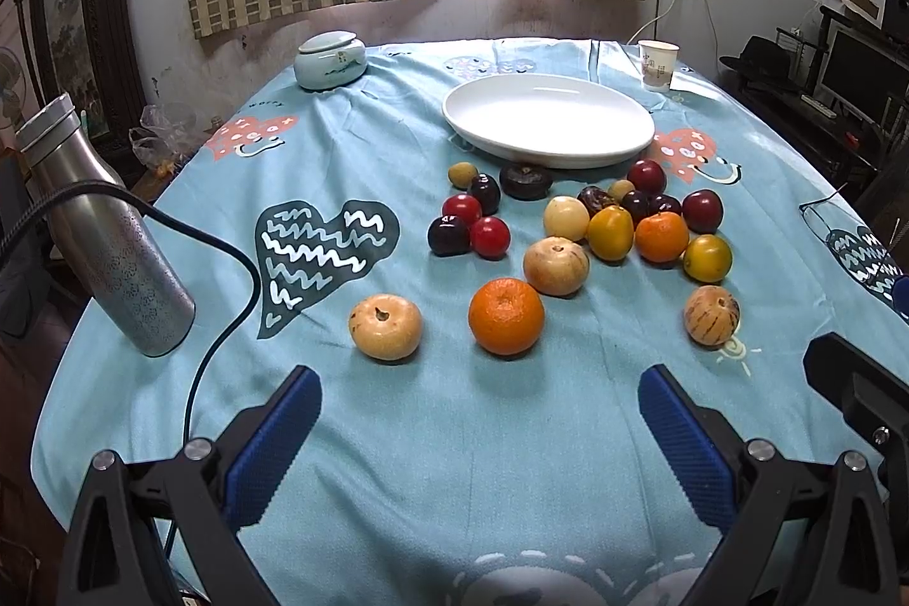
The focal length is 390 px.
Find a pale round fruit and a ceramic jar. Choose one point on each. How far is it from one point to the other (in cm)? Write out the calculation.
Pale round fruit: at (385, 326), depth ≈ 22.6 cm
Ceramic jar: at (330, 60), depth ≈ 57.6 cm
Offset in the image plane ≈ 42.7 cm
Depth offset = 57.6 - 22.6 = 35.0 cm
Straight-line distance = √(offset in the image plane² + depth offset²) = √(42.7² + 35.0²) = 55.2 cm
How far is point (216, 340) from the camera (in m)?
0.244
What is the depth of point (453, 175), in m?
0.369
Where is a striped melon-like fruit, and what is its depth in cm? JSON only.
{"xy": [712, 314], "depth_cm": 22.0}
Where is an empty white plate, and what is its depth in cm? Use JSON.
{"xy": [549, 120], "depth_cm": 47.3}
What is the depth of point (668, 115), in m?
0.504
